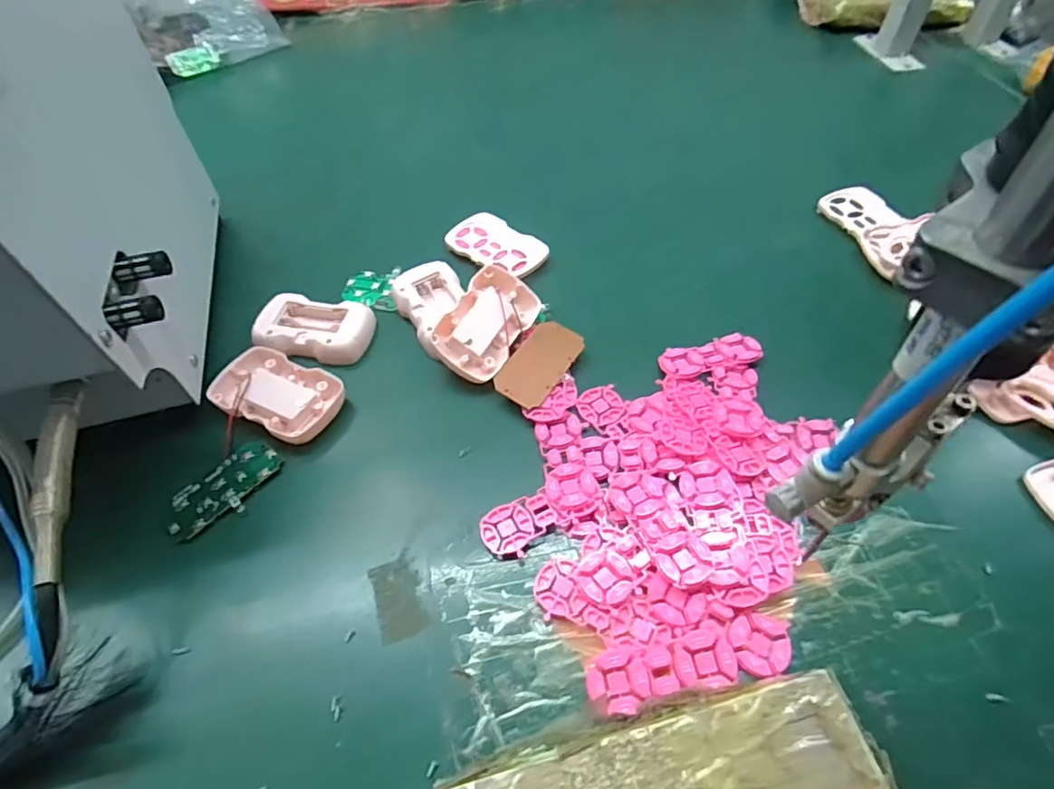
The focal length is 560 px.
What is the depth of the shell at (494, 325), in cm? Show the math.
Edge pixels: (519, 279), (450, 370)
Real size ≈ 8.4 cm
Size in the image = √((519 − 450)² + (370 − 279)²) = 114 px
Depth = focal length × real size ÷ size in the image = 560 × 8.4 ÷ 114 = 41.3 cm
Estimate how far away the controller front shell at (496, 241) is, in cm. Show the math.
Edge pixels: (455, 225), (540, 266)
Real size ≈ 8.2 cm
Size in the image = √((540 − 455)² + (266 − 225)²) = 94 px
Depth = focal length × real size ÷ size in the image = 560 × 8.2 ÷ 94 = 48.9 cm
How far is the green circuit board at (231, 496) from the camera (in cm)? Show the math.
Edge pixels: (167, 532), (278, 453)
Real size ≈ 8.6 cm
Size in the image = √((278 − 167)² + (532 − 453)²) = 136 px
Depth = focal length × real size ÷ size in the image = 560 × 8.6 ÷ 136 = 35.4 cm
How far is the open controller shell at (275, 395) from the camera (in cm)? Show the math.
Edge pixels: (224, 368), (333, 420)
Real size ≈ 8.5 cm
Size in the image = √((333 − 224)² + (420 − 368)²) = 121 px
Depth = focal length × real size ÷ size in the image = 560 × 8.5 ÷ 121 = 39.3 cm
